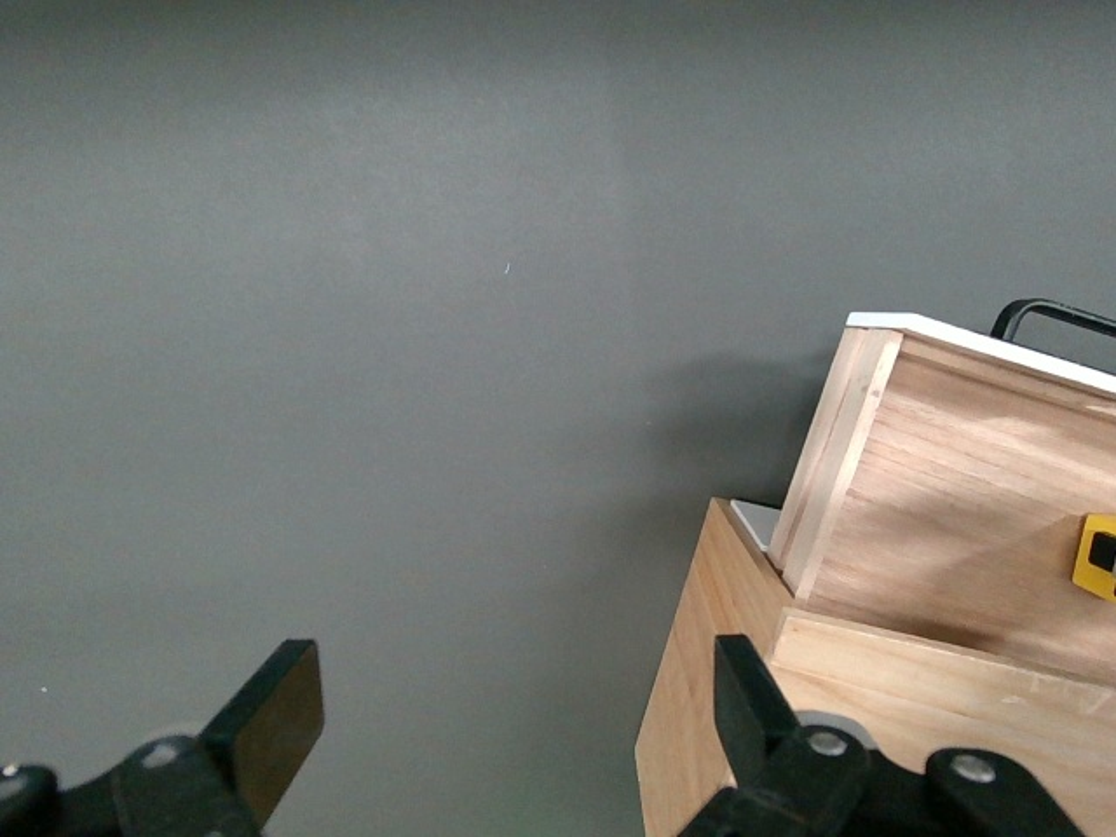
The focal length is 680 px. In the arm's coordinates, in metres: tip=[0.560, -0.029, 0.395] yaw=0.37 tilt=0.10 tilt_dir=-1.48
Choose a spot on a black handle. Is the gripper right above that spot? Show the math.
Black handle: at (1017, 309)
Spot straight below the gripper: (564, 409)
Offset right in the picture ≈ 0.279 m
Offset up in the picture ≈ 0.080 m
Picture right, in the arm's axes = (cos(yaw), sin(yaw)) = (cos(0.37), sin(0.37)) = (0.932, 0.362)
Picture up, in the arm's axes = (-sin(yaw), cos(yaw)) = (-0.362, 0.932)
Move = offset right × picture right + offset up × picture up = 0.279 × (0.932, 0.362) + 0.080 × (-0.362, 0.932) = (0.231, 0.176) m
Target = tip + move = (0.560, -0.029) + (0.231, 0.176) = (0.791, 0.147) m
Length of the move = √(0.231² + 0.176²) = 0.290 m
Lined up (within 0.02 m)? 0.290 ≥ 0.02, so no
